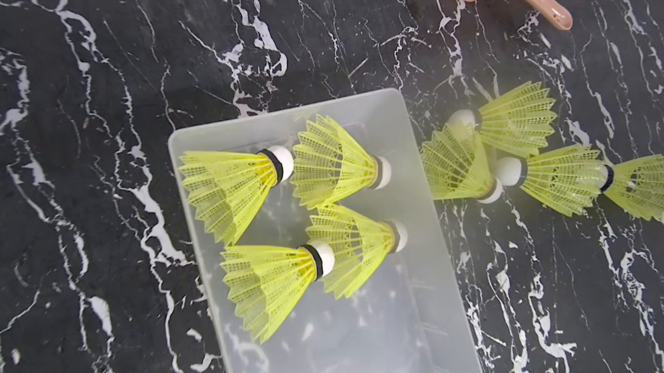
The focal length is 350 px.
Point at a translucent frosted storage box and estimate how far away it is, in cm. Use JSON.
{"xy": [384, 342], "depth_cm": 29.0}
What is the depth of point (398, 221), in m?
0.286
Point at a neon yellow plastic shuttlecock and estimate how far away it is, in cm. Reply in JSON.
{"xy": [230, 181], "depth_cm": 21.5}
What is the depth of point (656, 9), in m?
0.451
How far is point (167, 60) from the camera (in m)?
0.269
